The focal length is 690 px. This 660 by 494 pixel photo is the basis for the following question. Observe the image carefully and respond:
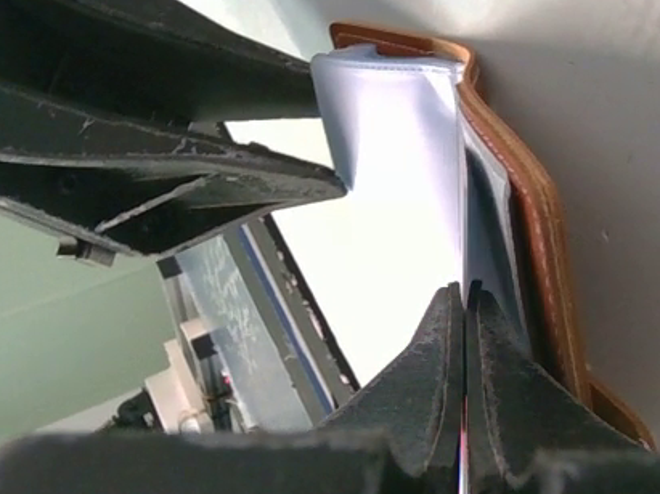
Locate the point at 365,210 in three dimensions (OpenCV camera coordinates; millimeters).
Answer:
(13, -12, 232)

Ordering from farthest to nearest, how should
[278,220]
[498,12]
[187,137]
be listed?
[278,220] > [187,137] > [498,12]

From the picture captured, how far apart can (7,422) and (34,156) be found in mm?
2037

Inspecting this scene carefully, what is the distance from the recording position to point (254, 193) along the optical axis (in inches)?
8.54

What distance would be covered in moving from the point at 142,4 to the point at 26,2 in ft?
0.10

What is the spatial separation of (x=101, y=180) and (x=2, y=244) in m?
1.53

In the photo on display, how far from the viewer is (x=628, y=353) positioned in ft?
0.46

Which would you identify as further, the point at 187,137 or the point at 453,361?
the point at 187,137

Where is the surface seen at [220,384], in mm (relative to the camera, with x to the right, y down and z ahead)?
(-143, 189, 1011)

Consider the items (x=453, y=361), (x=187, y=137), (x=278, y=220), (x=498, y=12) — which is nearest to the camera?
(x=453, y=361)

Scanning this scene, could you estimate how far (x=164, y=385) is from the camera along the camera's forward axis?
3.955 feet

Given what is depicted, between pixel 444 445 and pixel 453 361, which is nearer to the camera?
pixel 444 445

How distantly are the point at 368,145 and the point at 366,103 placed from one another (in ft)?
0.05

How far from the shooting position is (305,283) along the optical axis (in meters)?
0.39

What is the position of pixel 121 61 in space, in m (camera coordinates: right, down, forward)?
(-0.062, -0.057, 0.226)

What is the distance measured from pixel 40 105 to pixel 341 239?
5.19 inches

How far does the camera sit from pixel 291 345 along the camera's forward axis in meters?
0.45

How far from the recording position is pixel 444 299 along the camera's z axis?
0.438 ft

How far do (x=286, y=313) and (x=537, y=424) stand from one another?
0.37 m

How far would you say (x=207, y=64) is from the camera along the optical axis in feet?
0.70

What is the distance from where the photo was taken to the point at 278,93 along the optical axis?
21.8cm

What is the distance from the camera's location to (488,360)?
0.10 m

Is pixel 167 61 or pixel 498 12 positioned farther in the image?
pixel 167 61
